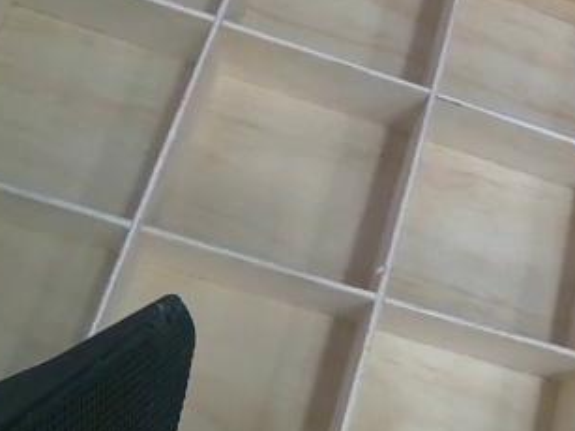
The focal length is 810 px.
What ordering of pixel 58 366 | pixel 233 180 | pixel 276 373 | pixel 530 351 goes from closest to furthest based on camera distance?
pixel 58 366, pixel 530 351, pixel 276 373, pixel 233 180

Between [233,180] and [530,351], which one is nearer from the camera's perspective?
[530,351]

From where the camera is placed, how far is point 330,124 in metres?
0.435

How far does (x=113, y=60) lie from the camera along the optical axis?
435 millimetres

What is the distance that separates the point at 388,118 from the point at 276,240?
0.088m

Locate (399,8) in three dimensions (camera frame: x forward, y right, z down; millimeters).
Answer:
(459, 65, -119)

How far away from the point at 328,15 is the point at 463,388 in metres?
0.217

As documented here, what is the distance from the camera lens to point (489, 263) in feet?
1.365

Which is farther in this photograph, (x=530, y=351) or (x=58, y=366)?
(x=530, y=351)

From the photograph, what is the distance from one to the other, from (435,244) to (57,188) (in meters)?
0.187

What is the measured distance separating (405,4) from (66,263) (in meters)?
0.230

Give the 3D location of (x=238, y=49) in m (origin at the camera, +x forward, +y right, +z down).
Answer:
(0.415, -0.023, -0.083)

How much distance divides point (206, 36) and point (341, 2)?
0.098 m

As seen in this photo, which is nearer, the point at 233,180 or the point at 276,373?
the point at 276,373

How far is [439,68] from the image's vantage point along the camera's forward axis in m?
0.400

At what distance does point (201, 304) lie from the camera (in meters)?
0.399

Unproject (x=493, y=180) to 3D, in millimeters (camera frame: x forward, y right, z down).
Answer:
(431, 113, -19)

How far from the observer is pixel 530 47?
1.509 feet

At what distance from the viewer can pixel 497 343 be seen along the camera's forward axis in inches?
14.48

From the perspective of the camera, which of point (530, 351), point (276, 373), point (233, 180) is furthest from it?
point (233, 180)

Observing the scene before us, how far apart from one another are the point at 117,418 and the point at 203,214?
29.5 centimetres

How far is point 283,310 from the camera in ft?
1.313

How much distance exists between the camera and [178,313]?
15.0cm
